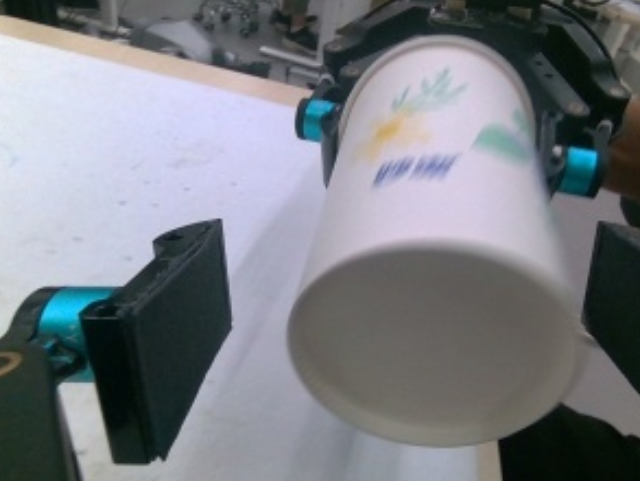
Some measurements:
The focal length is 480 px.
3D distance between the spot at (252, 263) and the spot at (324, 311)	19.4 cm
larger camera distance the spot at (287, 143) or the spot at (263, 224)	The spot at (287, 143)
depth reading for the spot at (324, 311)	9.3 cm
true distance the spot at (446, 184) to the spot at (263, 224)	23.1 cm
depth at the spot at (271, 38)	295.7 cm
distance camera to the spot at (271, 298)	26.2 cm
sensor-to-spot at (252, 263) distance	28.3 cm
range to the spot at (446, 184)	9.3 cm
